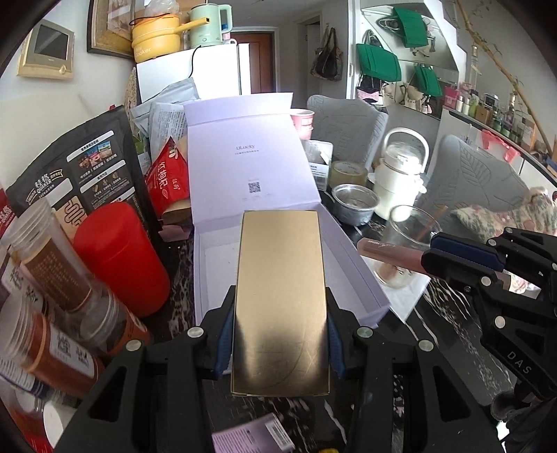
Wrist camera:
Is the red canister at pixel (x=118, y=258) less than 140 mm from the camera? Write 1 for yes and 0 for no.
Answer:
0
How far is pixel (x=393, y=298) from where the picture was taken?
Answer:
approximately 281 mm
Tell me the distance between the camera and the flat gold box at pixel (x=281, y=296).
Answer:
approximately 100 mm
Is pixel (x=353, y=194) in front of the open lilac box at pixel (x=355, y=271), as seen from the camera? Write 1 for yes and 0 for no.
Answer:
0
